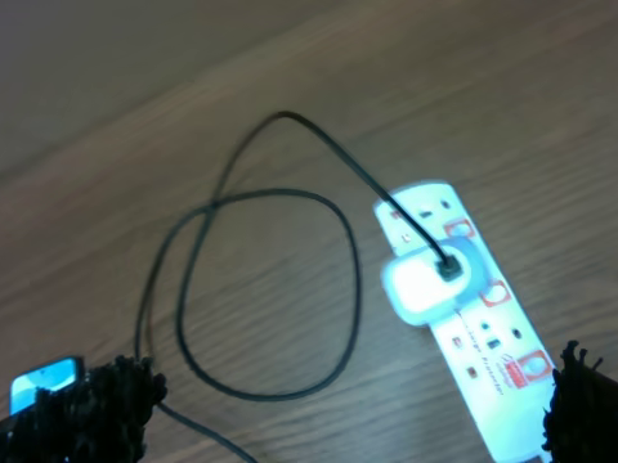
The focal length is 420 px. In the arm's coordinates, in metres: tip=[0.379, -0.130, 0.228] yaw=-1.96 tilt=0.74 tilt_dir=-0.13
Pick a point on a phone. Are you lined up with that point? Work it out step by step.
Phone: at (59, 373)
Spot straight below the gripper: (426, 360)
Error right in the picture ~ -0.339 m
Error up in the picture ~ -0.018 m
Picture right, in the arm's axes = (cos(yaw), sin(yaw)) = (cos(-1.96), sin(-1.96)) = (-0.379, -0.925)
Picture up, in the arm's axes = (-sin(yaw), cos(yaw)) = (0.925, -0.379)
Move = error right * picture right + error up * picture up = -0.339 * (-0.379, -0.925) + (-0.018) * (0.925, -0.379) = (0.112, 0.320) m
Goal = tip + move = (0.379, -0.130) + (0.112, 0.320) = (0.491, 0.190) m
Length of the move = sqrt(0.112**2 + 0.320**2) = 0.339 m
Lined up (within 0.02 m)? 0.339 >= 0.02, so no
